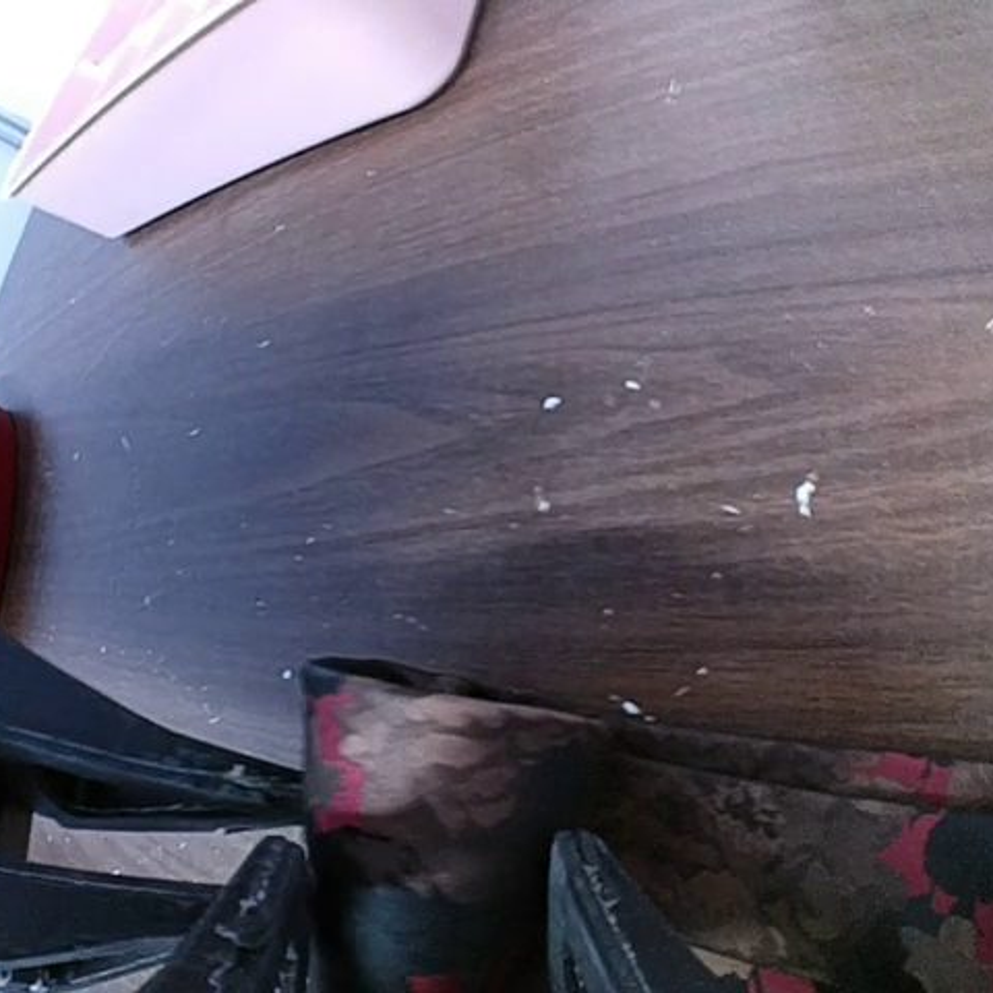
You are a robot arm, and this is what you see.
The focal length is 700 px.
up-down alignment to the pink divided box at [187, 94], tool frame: up: 0.14m
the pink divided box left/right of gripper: left
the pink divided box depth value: 0.24m
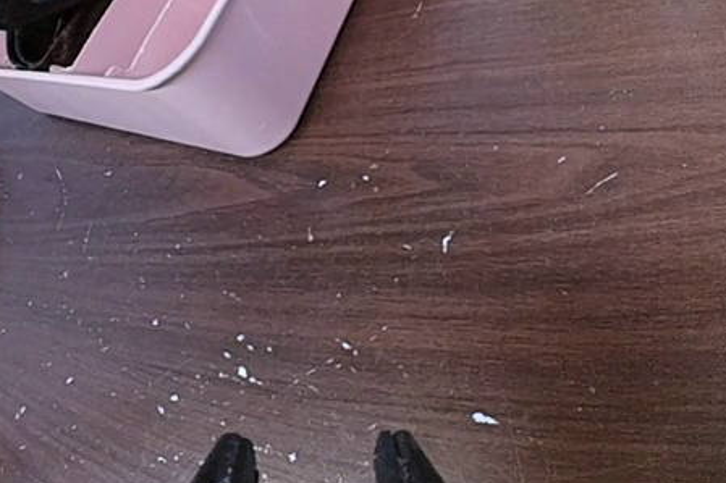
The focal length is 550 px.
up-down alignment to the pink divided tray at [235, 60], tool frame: up: 0.04m
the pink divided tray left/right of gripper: left
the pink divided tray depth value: 0.22m
